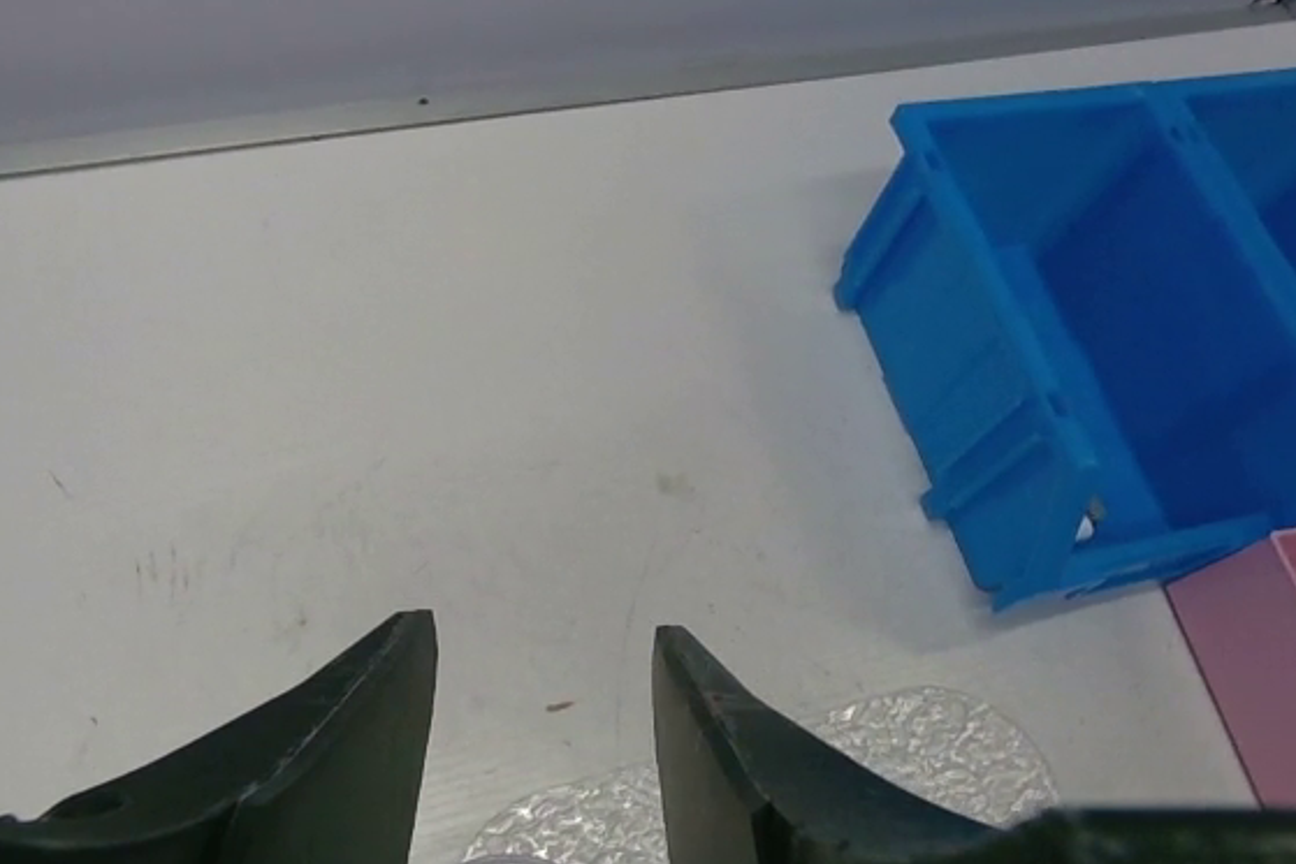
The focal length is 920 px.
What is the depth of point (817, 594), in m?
0.453
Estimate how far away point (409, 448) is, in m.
0.455
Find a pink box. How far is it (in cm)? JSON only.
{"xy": [1248, 608], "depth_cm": 43.1}
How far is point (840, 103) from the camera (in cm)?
58.7
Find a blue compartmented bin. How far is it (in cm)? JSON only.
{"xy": [1076, 281], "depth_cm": 51.6}
